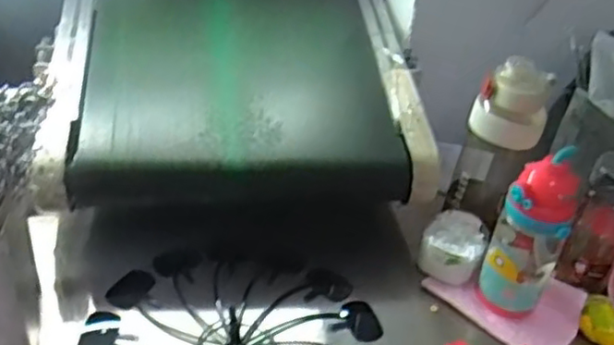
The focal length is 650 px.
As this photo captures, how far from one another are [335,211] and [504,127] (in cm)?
22.8

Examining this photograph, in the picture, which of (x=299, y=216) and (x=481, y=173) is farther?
(x=481, y=173)

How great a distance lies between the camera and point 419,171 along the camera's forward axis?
80.2cm

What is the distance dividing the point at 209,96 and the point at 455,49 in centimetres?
40.5

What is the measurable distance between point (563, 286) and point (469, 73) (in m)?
0.382

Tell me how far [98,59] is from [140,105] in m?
0.106

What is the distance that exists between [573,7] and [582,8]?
0.55 inches

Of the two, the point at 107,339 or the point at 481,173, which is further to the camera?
the point at 481,173

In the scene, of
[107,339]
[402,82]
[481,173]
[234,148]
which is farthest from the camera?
[481,173]

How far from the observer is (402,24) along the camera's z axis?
3.223ft

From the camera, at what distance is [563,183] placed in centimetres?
70.0

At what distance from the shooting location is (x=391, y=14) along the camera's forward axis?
1.005 meters

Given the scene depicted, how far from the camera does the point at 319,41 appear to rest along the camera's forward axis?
0.945m

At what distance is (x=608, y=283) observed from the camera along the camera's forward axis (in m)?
0.765

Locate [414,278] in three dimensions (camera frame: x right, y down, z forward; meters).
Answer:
(0.137, 0.136, 0.831)

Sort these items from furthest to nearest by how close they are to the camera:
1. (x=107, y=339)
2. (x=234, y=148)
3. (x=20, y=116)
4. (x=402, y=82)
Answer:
(x=402, y=82) → (x=234, y=148) → (x=107, y=339) → (x=20, y=116)

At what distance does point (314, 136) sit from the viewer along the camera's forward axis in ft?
2.663

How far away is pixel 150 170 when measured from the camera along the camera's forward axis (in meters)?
0.759

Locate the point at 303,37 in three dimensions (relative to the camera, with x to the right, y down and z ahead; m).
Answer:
(-0.005, -0.198, 0.950)

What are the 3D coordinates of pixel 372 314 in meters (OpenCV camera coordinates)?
(0.078, 0.170, 0.773)

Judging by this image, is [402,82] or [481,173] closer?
[402,82]

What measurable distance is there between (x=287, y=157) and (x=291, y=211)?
0.221ft

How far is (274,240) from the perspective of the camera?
799 millimetres
